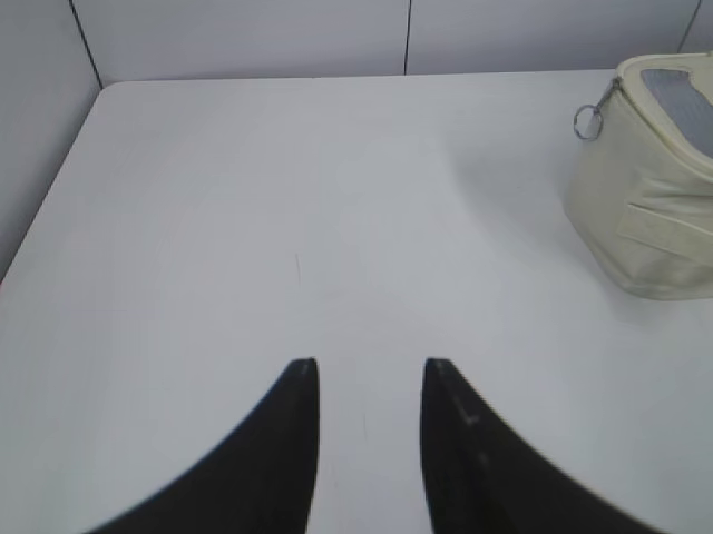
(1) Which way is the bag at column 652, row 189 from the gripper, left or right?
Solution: Right
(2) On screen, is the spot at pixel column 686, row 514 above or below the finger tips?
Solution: Below
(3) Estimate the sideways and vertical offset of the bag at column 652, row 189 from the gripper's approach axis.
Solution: Right 203 mm, then down 25 mm
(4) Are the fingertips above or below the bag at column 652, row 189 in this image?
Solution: Below
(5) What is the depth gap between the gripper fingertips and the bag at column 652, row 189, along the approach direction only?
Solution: ~280 mm
